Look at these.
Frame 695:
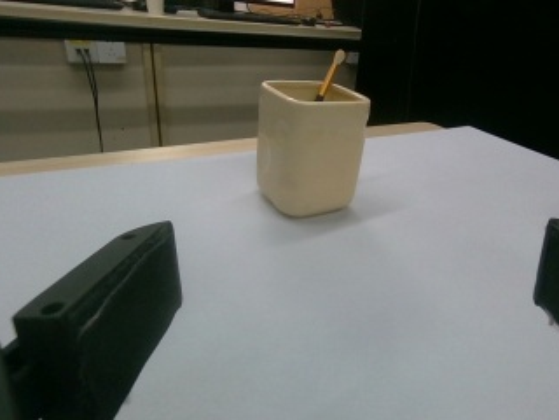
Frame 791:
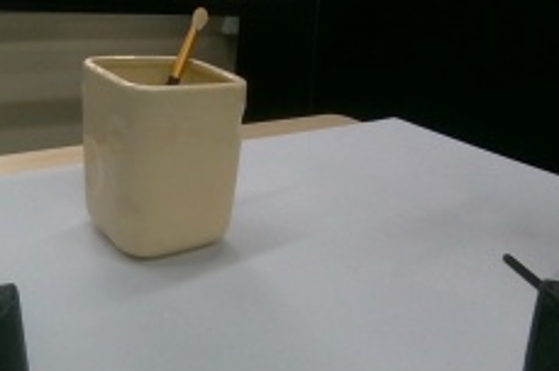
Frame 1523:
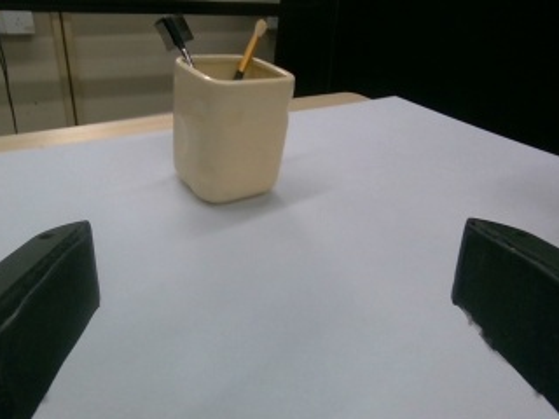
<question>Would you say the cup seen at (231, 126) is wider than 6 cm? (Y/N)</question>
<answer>Y</answer>
